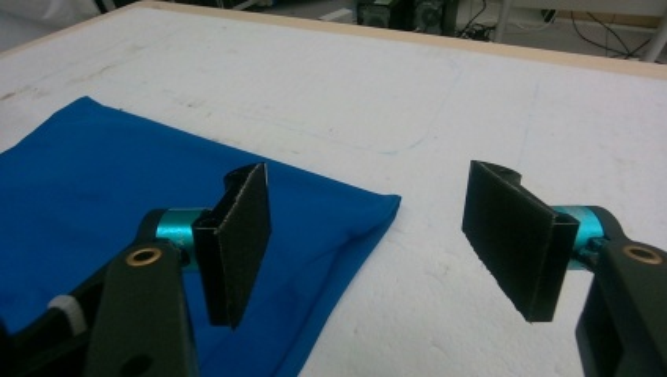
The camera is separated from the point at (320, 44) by 0.421 m.
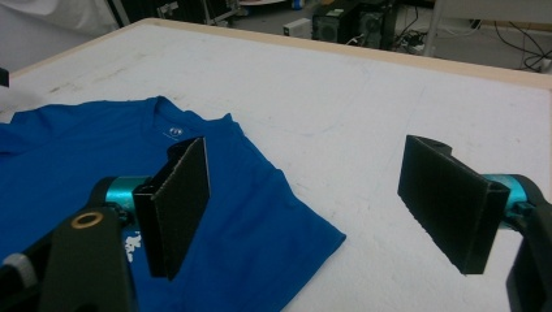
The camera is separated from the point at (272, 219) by 0.237 m.
